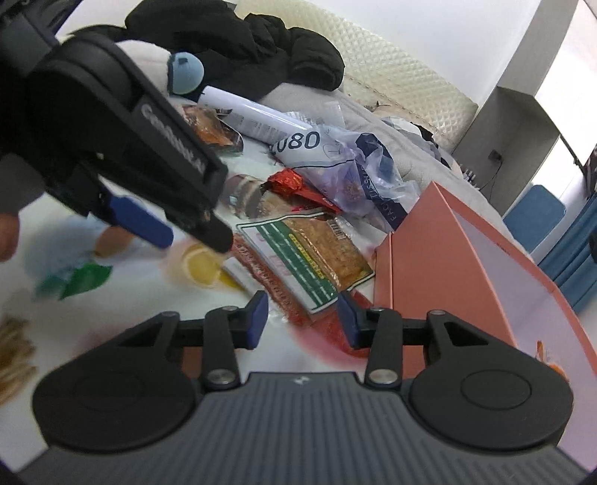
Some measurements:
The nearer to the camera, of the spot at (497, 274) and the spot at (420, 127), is the spot at (497, 274).
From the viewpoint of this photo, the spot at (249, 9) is 55.1 inches away.
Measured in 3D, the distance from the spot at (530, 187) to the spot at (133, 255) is 79.8 inches.
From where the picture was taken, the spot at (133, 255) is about 7.0 inches away.
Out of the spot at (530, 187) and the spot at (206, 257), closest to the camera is the spot at (206, 257).
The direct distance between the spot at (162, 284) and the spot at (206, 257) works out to 1.9 inches.
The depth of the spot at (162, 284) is 6.8 inches.
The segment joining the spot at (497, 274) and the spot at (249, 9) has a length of 78.2 inches.
